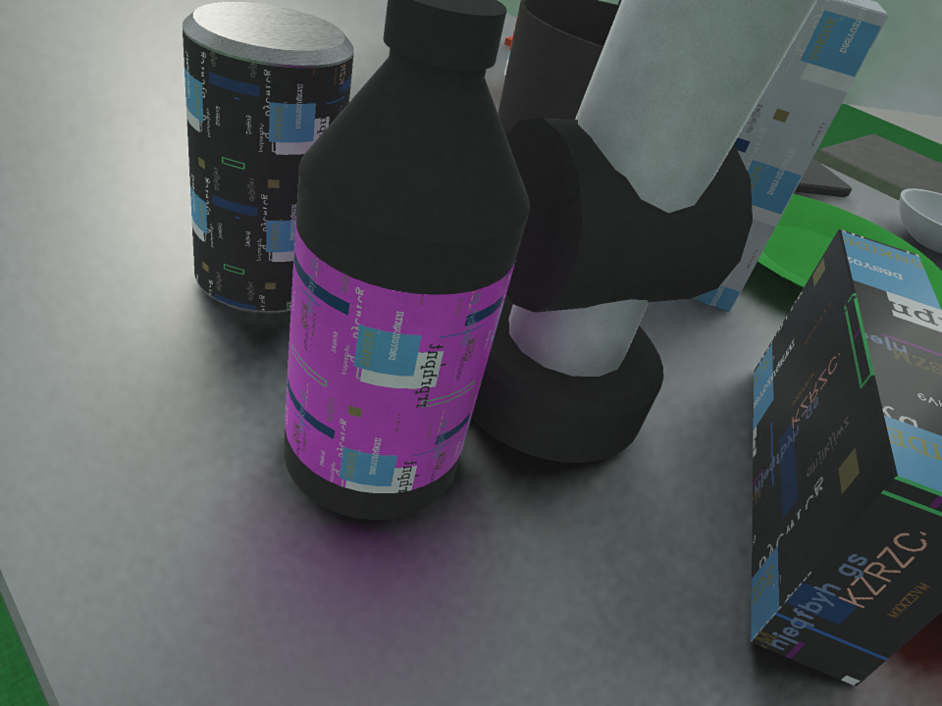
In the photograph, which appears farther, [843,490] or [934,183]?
[934,183]

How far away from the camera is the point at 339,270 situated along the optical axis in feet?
0.63

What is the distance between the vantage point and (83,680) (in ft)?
0.63

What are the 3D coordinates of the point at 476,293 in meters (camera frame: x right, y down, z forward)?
(0.002, -0.017, 0.199)

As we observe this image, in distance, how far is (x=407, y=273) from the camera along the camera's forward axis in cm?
18.6

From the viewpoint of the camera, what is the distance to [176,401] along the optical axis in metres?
0.28

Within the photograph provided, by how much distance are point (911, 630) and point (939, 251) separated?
1.489 ft

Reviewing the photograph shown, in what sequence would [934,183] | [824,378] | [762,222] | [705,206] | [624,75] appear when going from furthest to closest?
[934,183] → [762,222] → [824,378] → [705,206] → [624,75]

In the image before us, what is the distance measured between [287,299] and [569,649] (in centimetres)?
19.5

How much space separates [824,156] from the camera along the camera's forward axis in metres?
1.93

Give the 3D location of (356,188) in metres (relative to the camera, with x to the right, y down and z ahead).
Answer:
(-0.030, -0.043, 0.180)

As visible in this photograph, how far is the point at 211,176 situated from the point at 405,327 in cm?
14.1

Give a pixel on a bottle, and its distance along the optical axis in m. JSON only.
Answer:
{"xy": [401, 267], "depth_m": 0.185}

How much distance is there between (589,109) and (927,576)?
176 millimetres

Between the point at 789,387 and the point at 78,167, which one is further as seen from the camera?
the point at 78,167

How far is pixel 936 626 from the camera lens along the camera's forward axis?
0.874ft

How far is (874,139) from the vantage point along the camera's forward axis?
212.4cm

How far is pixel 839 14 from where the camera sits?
0.32 metres
